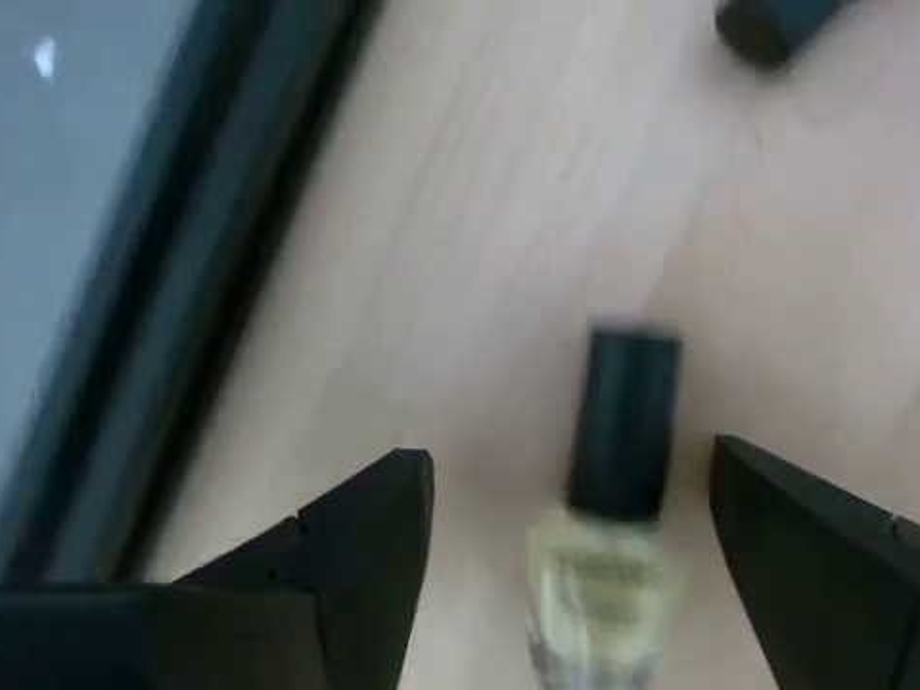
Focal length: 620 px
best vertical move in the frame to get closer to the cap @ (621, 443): up
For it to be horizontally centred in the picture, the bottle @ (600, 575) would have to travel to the left.
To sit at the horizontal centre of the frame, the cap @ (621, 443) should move left.
